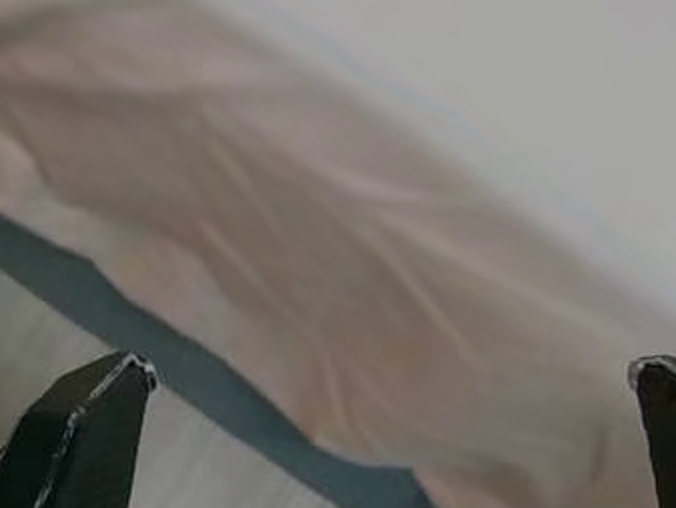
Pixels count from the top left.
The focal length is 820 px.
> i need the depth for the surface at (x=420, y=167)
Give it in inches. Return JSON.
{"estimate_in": 12.3}
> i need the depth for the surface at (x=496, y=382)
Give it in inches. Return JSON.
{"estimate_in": 12.9}
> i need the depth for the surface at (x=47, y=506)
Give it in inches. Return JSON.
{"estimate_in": 3.0}
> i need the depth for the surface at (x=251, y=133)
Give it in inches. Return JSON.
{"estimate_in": 13.1}
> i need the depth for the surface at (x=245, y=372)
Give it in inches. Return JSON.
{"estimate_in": 18.9}
